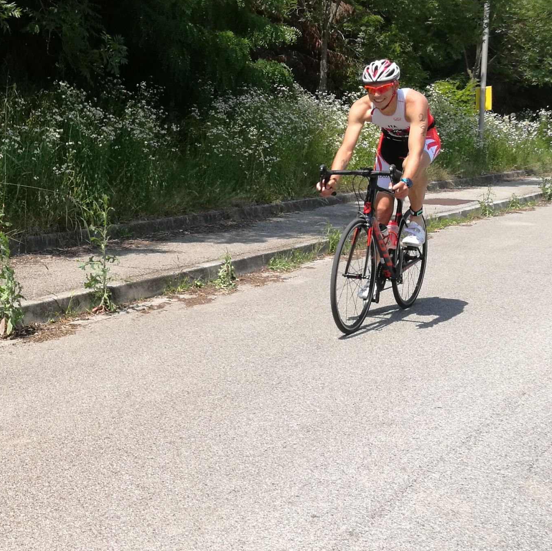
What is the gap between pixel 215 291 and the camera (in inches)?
318

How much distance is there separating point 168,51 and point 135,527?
34.0ft

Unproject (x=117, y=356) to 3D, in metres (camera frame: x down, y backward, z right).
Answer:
(0.55, -5.92, -1.08)

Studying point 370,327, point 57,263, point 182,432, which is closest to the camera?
point 182,432

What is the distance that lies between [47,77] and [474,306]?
789cm

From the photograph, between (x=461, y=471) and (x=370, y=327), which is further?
(x=370, y=327)

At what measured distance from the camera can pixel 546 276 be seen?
887 cm

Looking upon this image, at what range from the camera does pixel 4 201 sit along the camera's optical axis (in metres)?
8.94

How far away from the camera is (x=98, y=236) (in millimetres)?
9410

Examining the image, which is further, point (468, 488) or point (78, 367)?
point (78, 367)

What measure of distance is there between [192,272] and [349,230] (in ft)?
7.82

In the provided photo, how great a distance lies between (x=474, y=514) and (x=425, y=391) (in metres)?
1.60

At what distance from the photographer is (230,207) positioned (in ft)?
38.8

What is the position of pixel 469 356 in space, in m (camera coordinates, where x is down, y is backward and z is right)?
(0.55, -5.90, 1.33)

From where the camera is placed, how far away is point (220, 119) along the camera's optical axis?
13814mm

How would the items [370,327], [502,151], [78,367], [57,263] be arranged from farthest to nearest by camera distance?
1. [502,151]
2. [57,263]
3. [370,327]
4. [78,367]

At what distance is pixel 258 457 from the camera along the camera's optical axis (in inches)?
162

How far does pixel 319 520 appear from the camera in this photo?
3.46 m

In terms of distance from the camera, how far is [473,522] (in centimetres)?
346

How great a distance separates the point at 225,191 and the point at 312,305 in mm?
4868

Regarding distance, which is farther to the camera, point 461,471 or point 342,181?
point 342,181

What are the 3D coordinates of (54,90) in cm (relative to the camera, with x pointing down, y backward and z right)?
(-258, -1200, -308)

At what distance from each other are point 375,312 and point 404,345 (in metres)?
1.05
